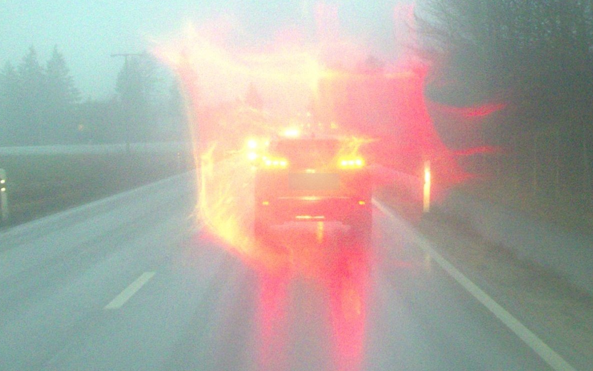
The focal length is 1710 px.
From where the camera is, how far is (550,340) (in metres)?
12.6

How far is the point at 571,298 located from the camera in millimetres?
17685

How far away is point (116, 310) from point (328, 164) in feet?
31.6

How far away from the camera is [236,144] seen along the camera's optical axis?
24.3m

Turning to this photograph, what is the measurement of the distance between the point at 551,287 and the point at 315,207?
625 centimetres

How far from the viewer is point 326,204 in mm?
24398

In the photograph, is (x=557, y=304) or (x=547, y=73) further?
(x=547, y=73)

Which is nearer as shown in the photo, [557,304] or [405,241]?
[557,304]

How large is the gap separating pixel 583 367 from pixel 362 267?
13.4 metres

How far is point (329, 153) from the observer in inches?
960

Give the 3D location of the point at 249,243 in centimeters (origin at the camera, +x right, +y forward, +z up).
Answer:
(-68, 2454, -83)

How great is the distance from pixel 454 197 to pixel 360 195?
1054 centimetres

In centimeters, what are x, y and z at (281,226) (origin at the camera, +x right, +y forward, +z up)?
(-21, 2441, -58)

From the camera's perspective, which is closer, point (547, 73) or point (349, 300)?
point (349, 300)

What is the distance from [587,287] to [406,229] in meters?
6.32

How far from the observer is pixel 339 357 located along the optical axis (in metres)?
24.2

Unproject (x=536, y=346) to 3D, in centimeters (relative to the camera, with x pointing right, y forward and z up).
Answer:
(181, 1288, -120)

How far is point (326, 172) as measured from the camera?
24.3 meters

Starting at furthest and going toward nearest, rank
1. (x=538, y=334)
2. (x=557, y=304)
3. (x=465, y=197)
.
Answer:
(x=465, y=197) > (x=557, y=304) > (x=538, y=334)

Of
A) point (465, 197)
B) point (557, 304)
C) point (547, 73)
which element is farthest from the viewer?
point (547, 73)

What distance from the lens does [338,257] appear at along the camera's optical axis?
80.4 ft

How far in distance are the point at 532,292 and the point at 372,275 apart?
7.37 m

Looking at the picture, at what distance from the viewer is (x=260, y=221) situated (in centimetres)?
2435
